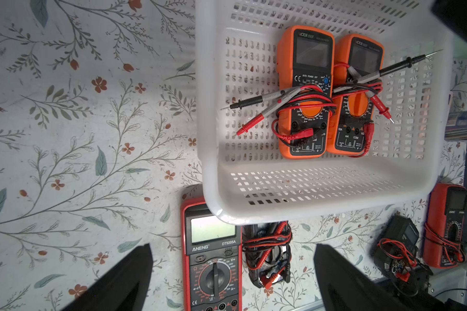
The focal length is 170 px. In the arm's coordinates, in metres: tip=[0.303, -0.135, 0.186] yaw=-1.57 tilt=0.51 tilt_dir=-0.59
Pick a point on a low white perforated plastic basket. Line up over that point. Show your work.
Low white perforated plastic basket: at (259, 187)
Going straight down, the gripper lands at: (208, 209)
Error right in the picture ≈ 0.075 m
Error up in the picture ≈ 0.005 m
Picture right, in the arm's axes = (cos(yaw), sin(yaw)) = (cos(-1.57), sin(-1.57)) = (0.001, -1.000)
Picture up, in the arm's axes = (-sin(yaw), cos(yaw)) = (1.000, 0.001)
Move = error right * picture right + error up * picture up = 0.075 * (0.001, -1.000) + 0.005 * (1.000, 0.001) = (0.005, -0.075) m
Goal = tip + move = (0.303, -0.135) + (0.005, -0.075) = (0.308, -0.210) m
Distance to move = sqrt(0.005^2 + (-0.075)^2) = 0.075 m
Lined up to begin with (within 0.02 m)? 0.075 >= 0.02, so no
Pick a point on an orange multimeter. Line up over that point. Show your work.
Orange multimeter: at (306, 47)
Going straight down, the gripper lands at: (208, 209)
Error right in the picture ≈ 0.147 m
Error up in the picture ≈ 0.183 m
Picture right, in the arm's axes = (cos(yaw), sin(yaw)) = (cos(-1.57), sin(-1.57)) = (0.001, -1.000)
Picture up, in the arm's axes = (-sin(yaw), cos(yaw)) = (1.000, 0.001)
Move = error right * picture right + error up * picture up = 0.147 * (0.001, -1.000) + 0.183 * (1.000, 0.001) = (0.183, -0.147) m
Goal = tip + move = (0.303, -0.135) + (0.183, -0.147) = (0.486, -0.282) m
Distance to move = sqrt(0.183^2 + (-0.147)^2) = 0.235 m
Lined up to begin with (within 0.02 m)? 0.235 >= 0.02, so no
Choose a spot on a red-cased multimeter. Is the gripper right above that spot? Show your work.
Red-cased multimeter: at (211, 239)
Going straight down, the gripper lands at: (208, 209)
Error right in the picture ≈ 0.017 m
Error up in the picture ≈ -0.066 m
Picture right, in the arm's axes = (cos(yaw), sin(yaw)) = (cos(-1.57), sin(-1.57)) = (0.001, -1.000)
Picture up, in the arm's axes = (-sin(yaw), cos(yaw)) = (1.000, 0.001)
Move = error right * picture right + error up * picture up = 0.017 * (0.001, -1.000) + (-0.066) * (1.000, 0.001) = (-0.066, -0.017) m
Goal = tip + move = (0.303, -0.135) + (-0.066, -0.017) = (0.237, -0.152) m
Distance to move = sqrt((-0.066)^2 + (-0.017)^2) = 0.068 m
Lined up (within 0.02 m)? 0.068 >= 0.02, so no
